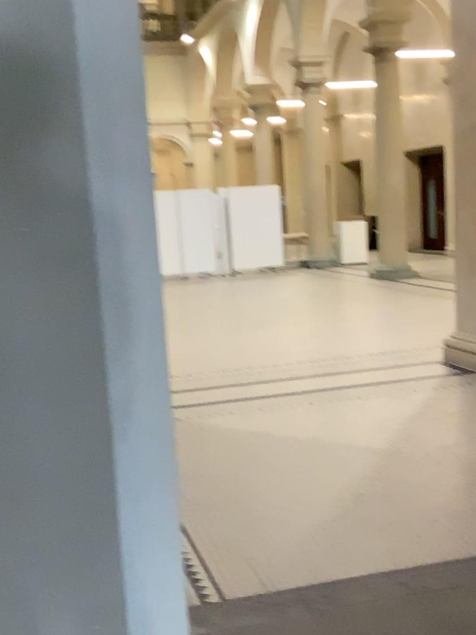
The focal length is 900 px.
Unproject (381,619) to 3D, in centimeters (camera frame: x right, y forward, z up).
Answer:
(53, 326, -111)

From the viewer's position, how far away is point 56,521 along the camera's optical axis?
2140 millimetres

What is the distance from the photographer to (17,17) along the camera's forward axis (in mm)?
1999

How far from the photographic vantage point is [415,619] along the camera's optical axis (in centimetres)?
325

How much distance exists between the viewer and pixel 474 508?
4.31 meters

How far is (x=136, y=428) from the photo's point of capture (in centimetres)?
232

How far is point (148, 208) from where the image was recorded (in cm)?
227

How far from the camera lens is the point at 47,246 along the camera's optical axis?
6.79 feet

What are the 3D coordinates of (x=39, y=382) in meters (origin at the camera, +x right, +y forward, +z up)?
(-0.46, 2.10, -0.15)

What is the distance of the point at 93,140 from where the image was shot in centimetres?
219

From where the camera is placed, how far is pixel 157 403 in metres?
2.39

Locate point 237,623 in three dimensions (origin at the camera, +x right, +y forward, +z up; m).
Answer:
(0.00, 3.32, -1.14)
